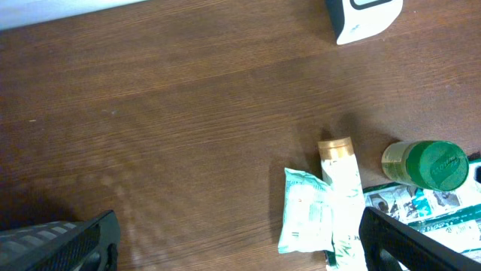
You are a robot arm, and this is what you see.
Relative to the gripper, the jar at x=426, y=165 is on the right.
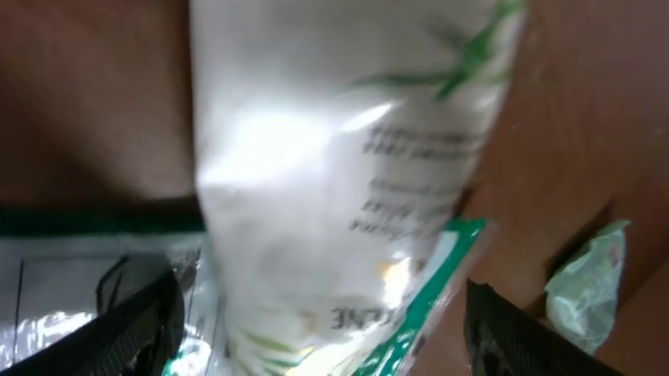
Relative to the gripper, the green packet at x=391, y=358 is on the right.
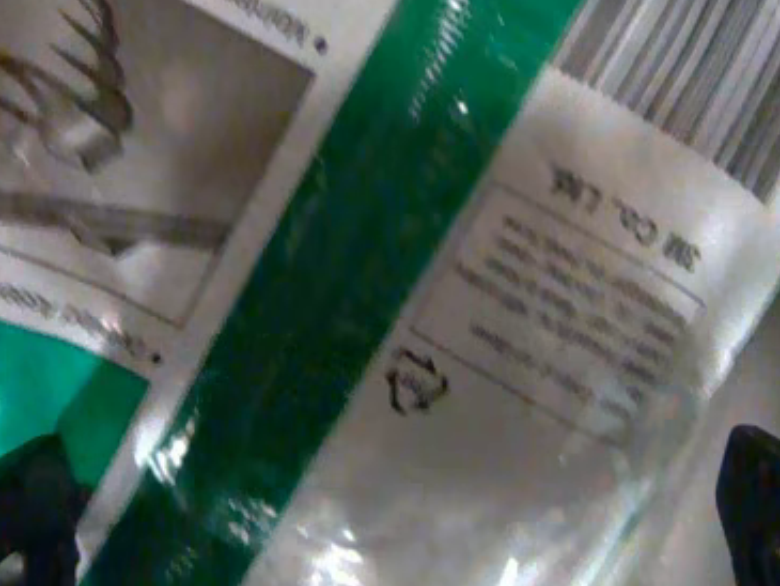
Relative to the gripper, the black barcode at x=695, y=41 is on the right.
